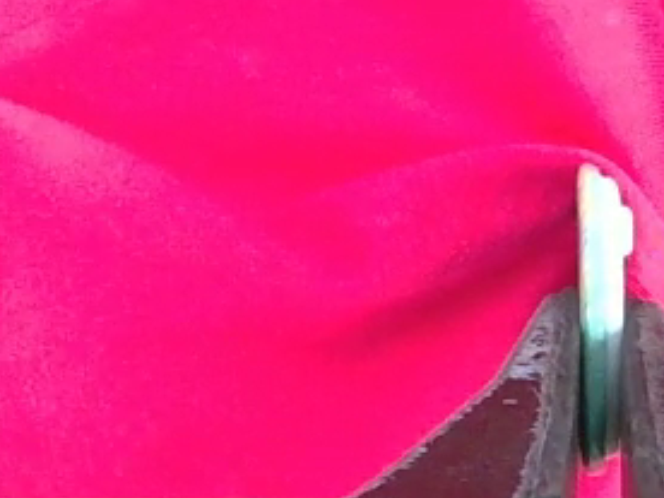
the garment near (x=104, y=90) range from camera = 18.8 centimetres.
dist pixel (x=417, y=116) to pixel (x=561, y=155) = 3.0 centimetres.
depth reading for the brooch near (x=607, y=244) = 13.6 centimetres.
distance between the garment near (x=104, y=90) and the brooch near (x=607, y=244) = 9.3 centimetres.
